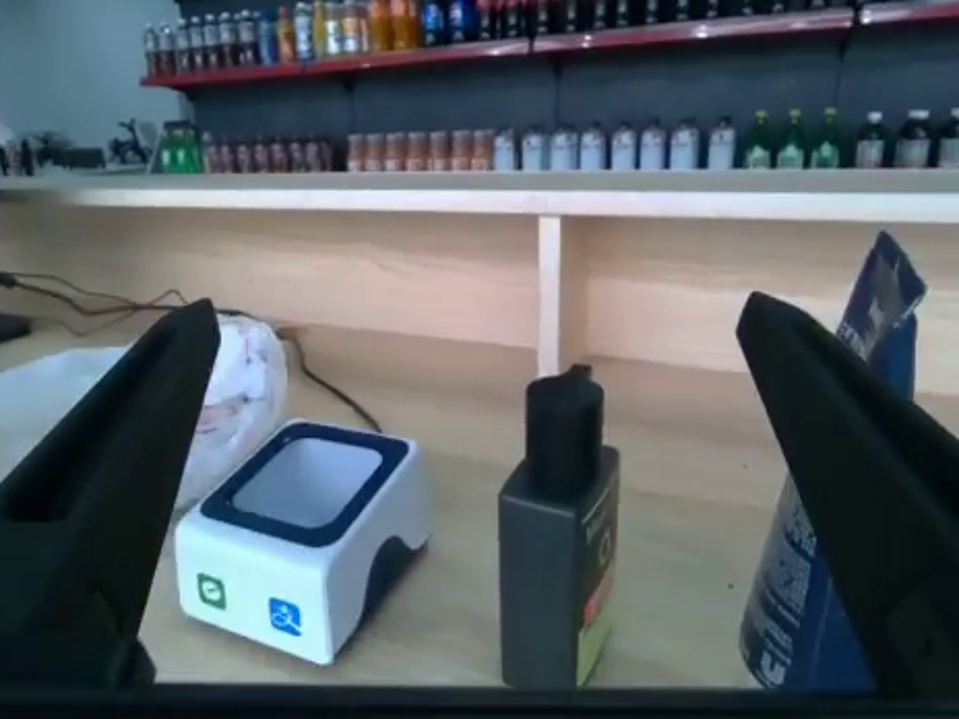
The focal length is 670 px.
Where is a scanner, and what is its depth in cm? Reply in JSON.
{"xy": [302, 538], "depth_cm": 31.8}
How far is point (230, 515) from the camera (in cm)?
33.4
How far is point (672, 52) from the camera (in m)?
1.862
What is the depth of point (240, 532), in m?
0.323
